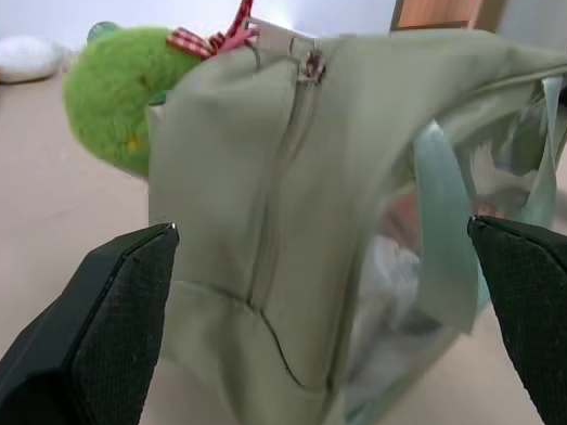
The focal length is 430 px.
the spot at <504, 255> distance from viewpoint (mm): 89
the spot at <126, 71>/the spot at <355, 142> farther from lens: spot at <126, 71>
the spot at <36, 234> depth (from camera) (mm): 276
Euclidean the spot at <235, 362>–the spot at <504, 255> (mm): 97
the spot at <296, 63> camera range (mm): 129
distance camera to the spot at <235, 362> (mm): 149
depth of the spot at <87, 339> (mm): 61
